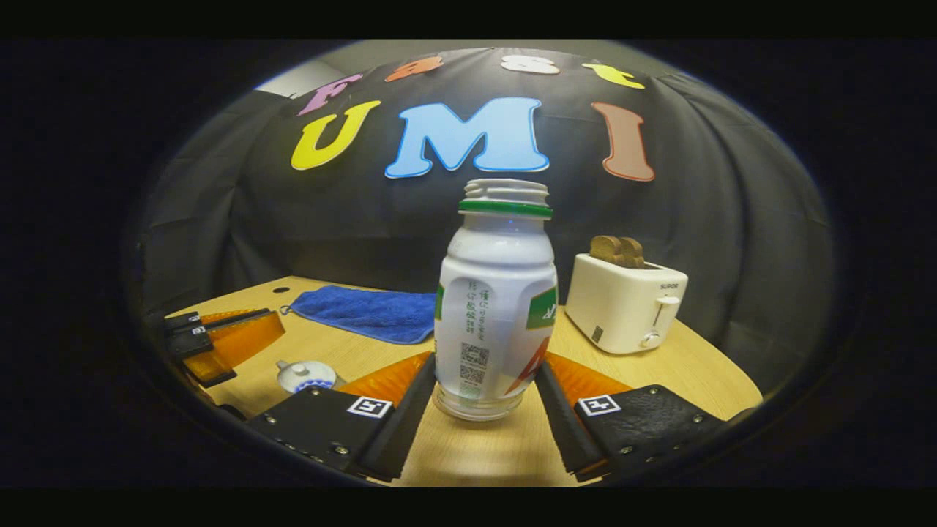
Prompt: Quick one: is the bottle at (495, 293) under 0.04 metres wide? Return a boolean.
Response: False

